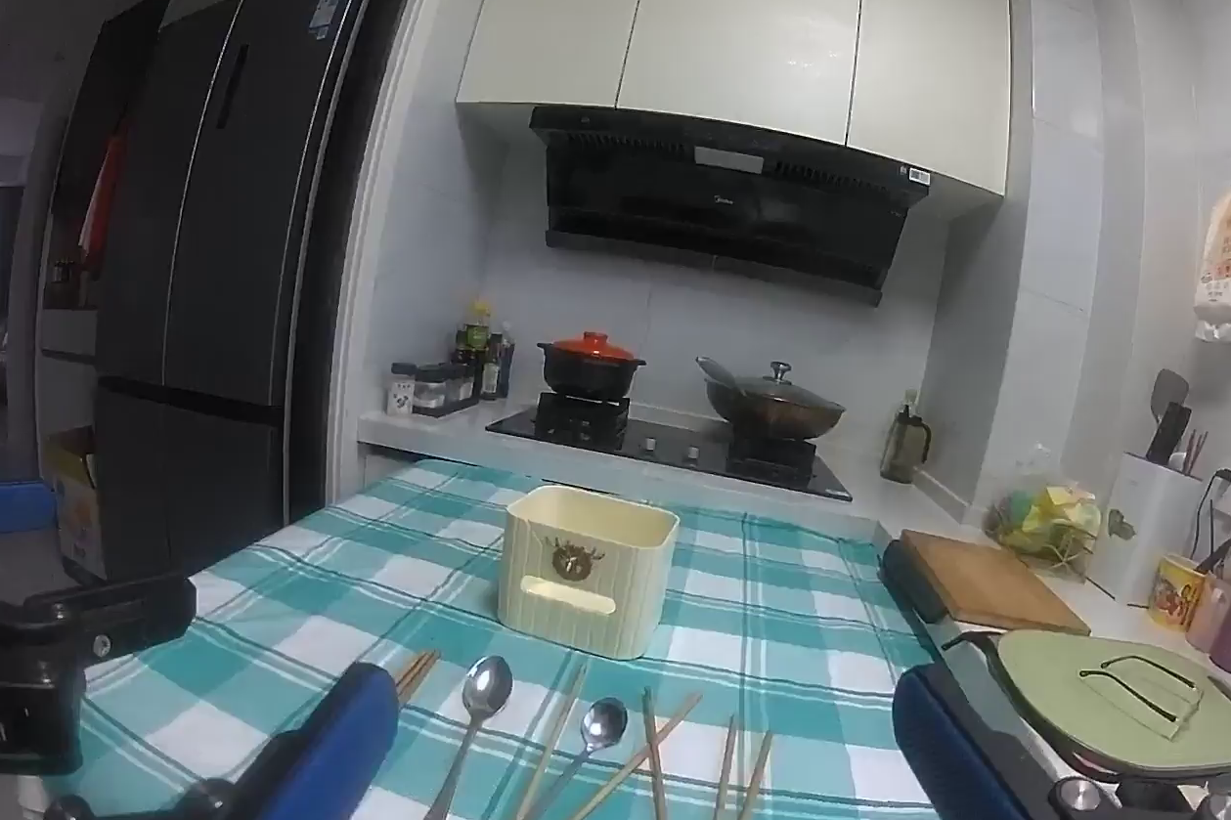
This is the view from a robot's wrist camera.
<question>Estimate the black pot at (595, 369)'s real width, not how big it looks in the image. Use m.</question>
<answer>I'd say 0.149 meters.</answer>
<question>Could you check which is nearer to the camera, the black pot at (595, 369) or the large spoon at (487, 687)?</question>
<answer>Closer: the large spoon</answer>
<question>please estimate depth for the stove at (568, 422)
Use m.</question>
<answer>The camera is 1.295 meters from the stove at (568, 422).</answer>
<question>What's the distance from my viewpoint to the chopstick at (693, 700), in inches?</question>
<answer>Estimated at 20.5 inches.</answer>
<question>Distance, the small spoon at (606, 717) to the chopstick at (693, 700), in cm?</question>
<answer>About 10.2 centimeters.</answer>
